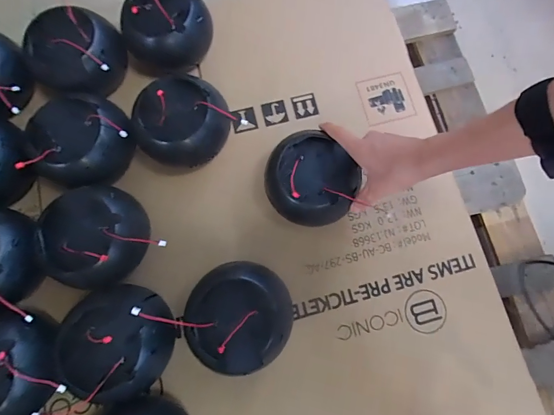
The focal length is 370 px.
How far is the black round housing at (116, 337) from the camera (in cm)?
45.2
